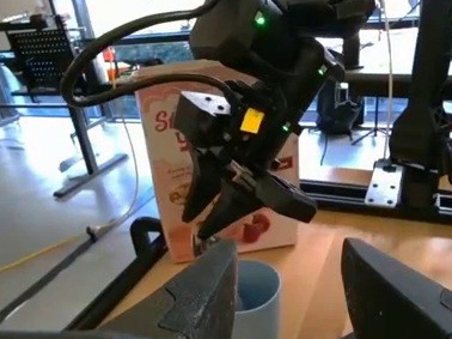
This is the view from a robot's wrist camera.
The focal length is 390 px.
Input: Up or down from the gripper's aim in the wrist cam: how far to the light blue cup at (261, 280)? Tell me briefly.
Output: Jog 176 millimetres down.
Input: How far does the light blue cup at (261, 280) sit to either side of the jaws? Tell me briefly.
Output: It's 2 millimetres left.
Input: How far should the end effector advance along its axis to be level with the light blue cup at (261, 280)? Tell me briefly.
Output: I'd say 249 millimetres.
